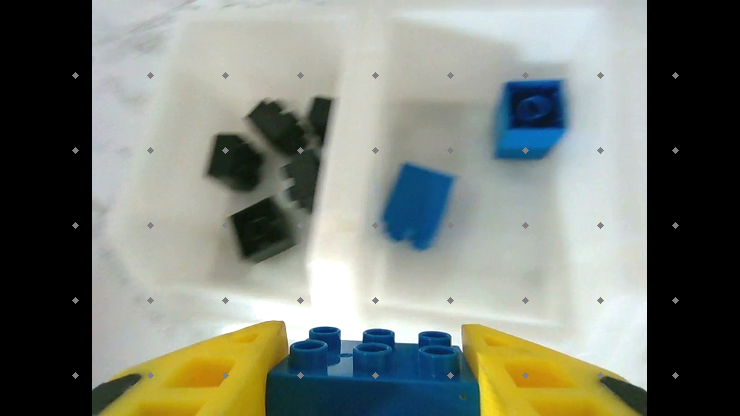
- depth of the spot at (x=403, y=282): 0.214 m.
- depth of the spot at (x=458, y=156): 0.230 m.
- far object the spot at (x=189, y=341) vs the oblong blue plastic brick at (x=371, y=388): The spot at (x=189, y=341).
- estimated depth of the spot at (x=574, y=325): 0.155 m.
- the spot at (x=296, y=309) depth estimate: 0.177 m.
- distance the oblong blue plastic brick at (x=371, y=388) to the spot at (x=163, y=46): 0.356 m.
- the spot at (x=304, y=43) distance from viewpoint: 0.202 m.
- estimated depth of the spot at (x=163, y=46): 0.309 m.
